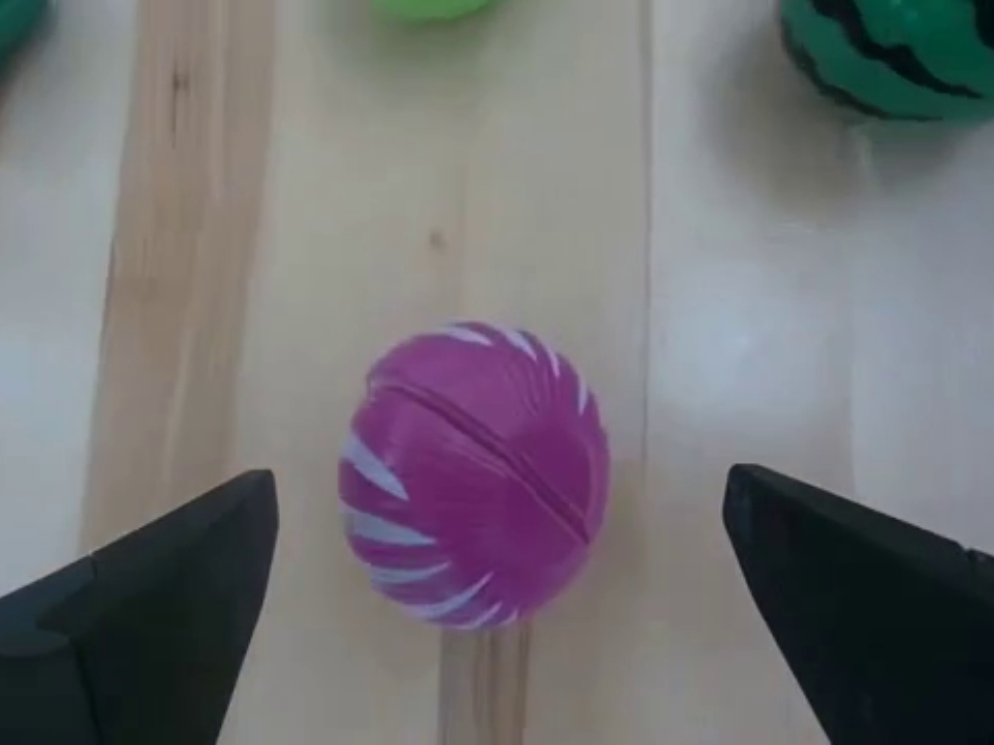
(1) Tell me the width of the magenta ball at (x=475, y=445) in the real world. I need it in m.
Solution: 0.046 meters
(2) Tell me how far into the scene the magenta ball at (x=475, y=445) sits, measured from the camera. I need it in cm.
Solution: 10.6 centimeters
